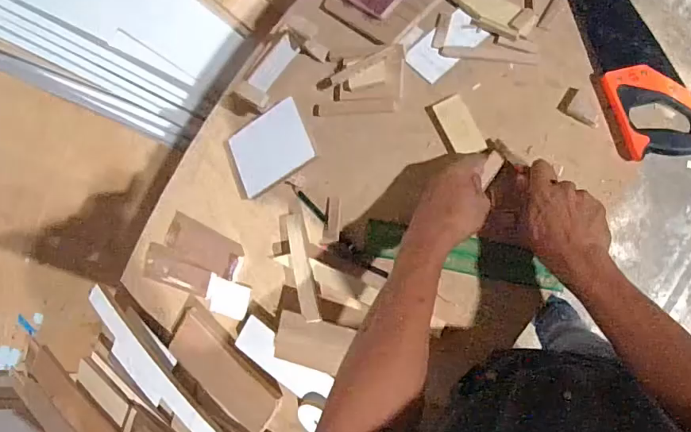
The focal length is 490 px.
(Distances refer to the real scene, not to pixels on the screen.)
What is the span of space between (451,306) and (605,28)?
43.0 centimetres

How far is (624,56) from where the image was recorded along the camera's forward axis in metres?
0.550

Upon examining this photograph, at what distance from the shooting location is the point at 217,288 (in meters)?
0.665

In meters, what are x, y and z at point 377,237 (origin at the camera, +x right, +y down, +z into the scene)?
(0.041, 0.027, 0.620)

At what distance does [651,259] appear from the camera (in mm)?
1246

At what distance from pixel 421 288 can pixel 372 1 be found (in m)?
0.408

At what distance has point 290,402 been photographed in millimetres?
623

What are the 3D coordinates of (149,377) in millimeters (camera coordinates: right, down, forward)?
(-308, 218, 665)

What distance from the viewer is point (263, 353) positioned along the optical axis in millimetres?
620

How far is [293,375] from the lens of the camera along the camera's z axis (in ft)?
1.992

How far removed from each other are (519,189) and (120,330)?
1.978 feet

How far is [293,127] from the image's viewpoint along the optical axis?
61.6 cm

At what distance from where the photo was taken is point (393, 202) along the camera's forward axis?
2.013ft

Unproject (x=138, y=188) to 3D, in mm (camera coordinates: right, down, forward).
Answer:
(-559, -90, 1220)

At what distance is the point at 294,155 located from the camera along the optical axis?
0.613 m
